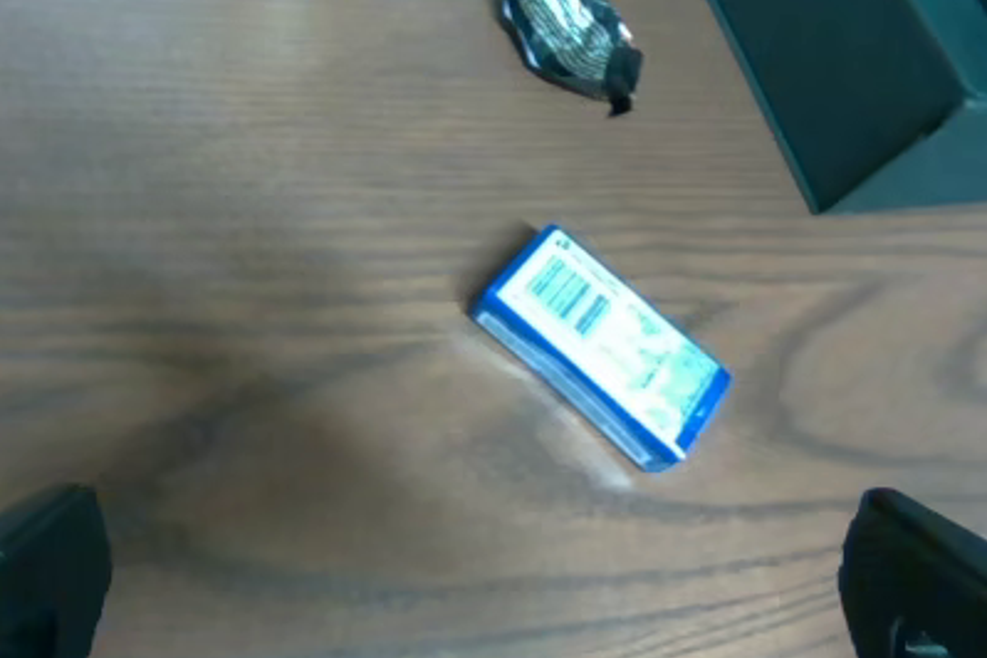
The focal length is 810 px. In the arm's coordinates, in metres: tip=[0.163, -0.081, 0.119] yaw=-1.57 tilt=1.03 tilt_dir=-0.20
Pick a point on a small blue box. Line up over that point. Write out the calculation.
Small blue box: at (646, 384)
Where the gripper would land: (300, 633)
Gap right in the image: about 0.092 m
Gap up in the image: about 0.069 m
Image right, in the arm's axes = (cos(yaw), sin(yaw)) = (cos(-1.57), sin(-1.57)) = (0.001, -1.000)
Image up, in the arm's axes = (-sin(yaw), cos(yaw)) = (1.000, 0.001)
Move = gap right * image right + gap up * image up = 0.092 * (0.001, -1.000) + 0.069 * (1.000, 0.001) = (0.069, -0.092) m
Goal = tip + move = (0.163, -0.081) + (0.069, -0.092) = (0.232, -0.173) m
Length of the move = sqrt(0.069^2 + (-0.092)^2) = 0.115 m
Already lined up (within 0.02 m)? 0.115 >= 0.02, so no
